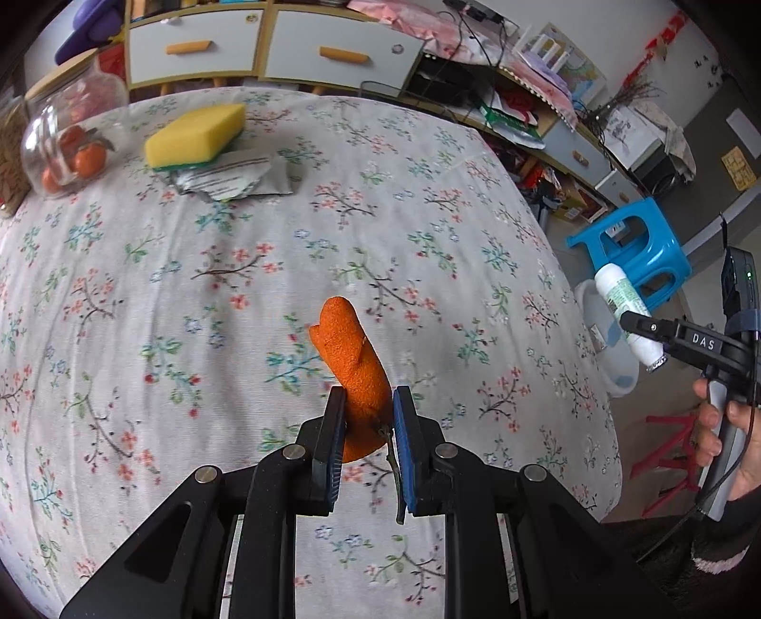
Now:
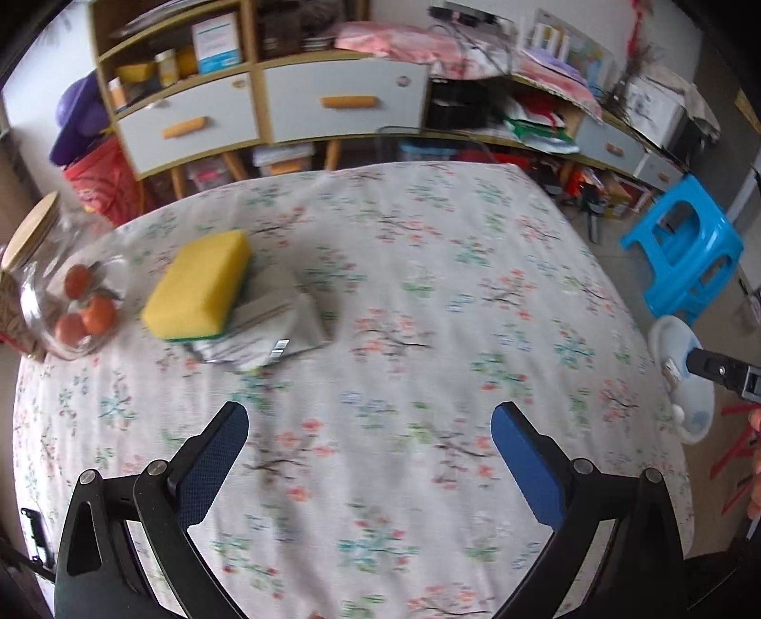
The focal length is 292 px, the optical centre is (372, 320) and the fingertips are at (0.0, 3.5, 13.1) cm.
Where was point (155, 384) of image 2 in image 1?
[130, 210]
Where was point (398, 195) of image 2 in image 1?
[370, 120]
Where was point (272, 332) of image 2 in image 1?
[249, 174]
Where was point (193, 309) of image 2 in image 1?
[197, 135]
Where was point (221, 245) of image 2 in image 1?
[226, 108]
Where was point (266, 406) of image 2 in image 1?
[227, 228]
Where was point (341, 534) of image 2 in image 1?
[271, 347]
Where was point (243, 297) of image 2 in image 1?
[230, 149]
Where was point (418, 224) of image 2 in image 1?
[381, 141]
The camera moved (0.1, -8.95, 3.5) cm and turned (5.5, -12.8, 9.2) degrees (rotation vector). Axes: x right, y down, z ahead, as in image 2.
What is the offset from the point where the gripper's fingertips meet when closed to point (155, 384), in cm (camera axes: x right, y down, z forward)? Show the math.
Match in image 1: (130, 210)
Lens distortion: too large to triangulate
Depth by eye ~ 17.2 cm
Right of the camera ~ -16.4 cm
Down from the camera ~ 4.8 cm
Offset = (right, down, depth) - fingertips = (-16.4, 4.8, 17.2) - (0.0, 3.5, 13.1) = (-16.4, 1.3, 4.1) cm
Between the fingers? no
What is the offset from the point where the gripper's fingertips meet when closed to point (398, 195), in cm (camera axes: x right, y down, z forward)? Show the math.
Match in image 1: (370, 120)
Lens distortion: too large to triangulate
Depth by eye ~ 28.9 cm
Right of the camera ~ 2.8 cm
Down from the camera ~ -13.2 cm
Offset = (right, down, depth) - fingertips = (2.8, -13.2, 28.9) - (0.0, 3.5, 13.1) = (2.8, -16.7, 15.8) cm
Between the fingers? no
